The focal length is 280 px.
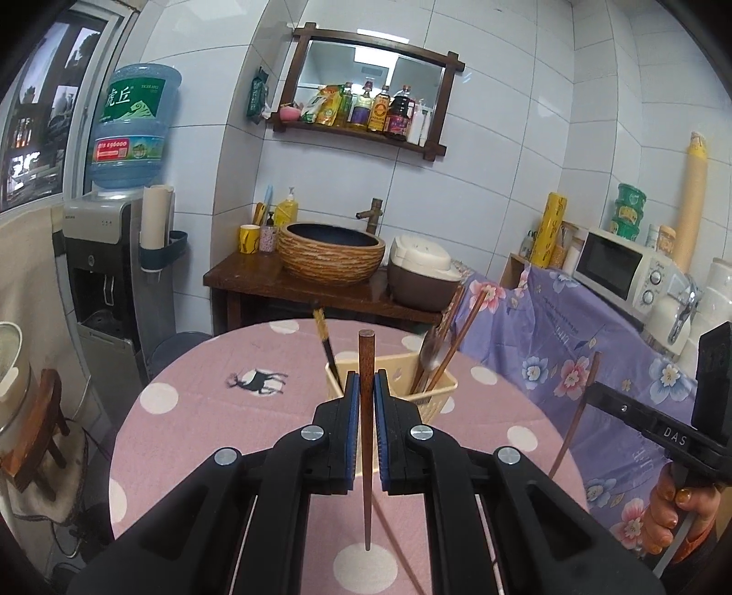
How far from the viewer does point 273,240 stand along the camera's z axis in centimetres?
107.8

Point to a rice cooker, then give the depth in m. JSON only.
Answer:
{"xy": [426, 275], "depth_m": 0.809}

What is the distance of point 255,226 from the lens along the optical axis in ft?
3.490

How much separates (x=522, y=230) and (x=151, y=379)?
1.771 metres

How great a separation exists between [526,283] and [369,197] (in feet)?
2.637

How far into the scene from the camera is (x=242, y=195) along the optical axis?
3.208ft

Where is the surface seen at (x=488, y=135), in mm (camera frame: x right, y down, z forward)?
(577, -812, 1059)

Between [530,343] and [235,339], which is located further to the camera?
[530,343]

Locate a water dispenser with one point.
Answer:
[115, 256]

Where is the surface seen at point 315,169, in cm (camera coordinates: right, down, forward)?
(-22.3, -59.8, 110.0)

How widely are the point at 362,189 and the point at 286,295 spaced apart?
61.7cm

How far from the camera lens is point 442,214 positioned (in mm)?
1226

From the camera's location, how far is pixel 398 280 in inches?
33.82

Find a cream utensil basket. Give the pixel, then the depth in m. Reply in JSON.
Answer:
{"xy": [439, 394], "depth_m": 0.298}

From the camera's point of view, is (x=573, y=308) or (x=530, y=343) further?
(x=530, y=343)

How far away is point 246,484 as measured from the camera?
0.061m

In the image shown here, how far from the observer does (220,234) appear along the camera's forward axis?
34.21 inches

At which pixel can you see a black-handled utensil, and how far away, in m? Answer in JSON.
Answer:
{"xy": [327, 348], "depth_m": 0.287}

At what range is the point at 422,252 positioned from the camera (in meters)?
0.802

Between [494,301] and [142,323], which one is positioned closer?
[142,323]

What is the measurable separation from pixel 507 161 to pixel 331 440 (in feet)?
4.793

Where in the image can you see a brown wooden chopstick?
(366, 435)

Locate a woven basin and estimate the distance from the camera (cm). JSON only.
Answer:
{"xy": [332, 252], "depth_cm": 82.8}
